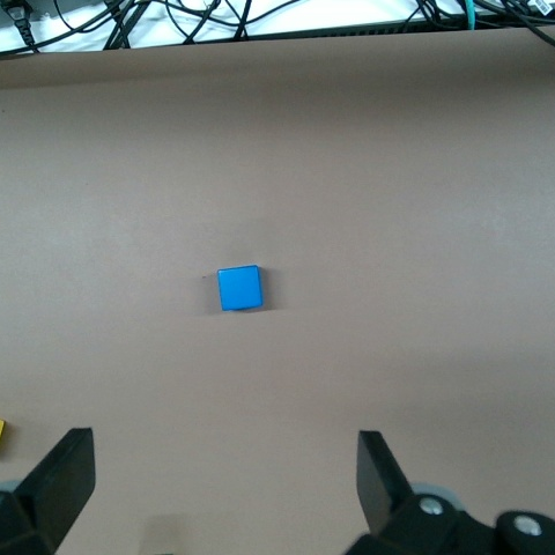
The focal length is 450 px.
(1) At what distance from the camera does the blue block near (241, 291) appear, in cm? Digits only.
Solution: 53.7
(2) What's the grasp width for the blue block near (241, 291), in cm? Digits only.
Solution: 4.8
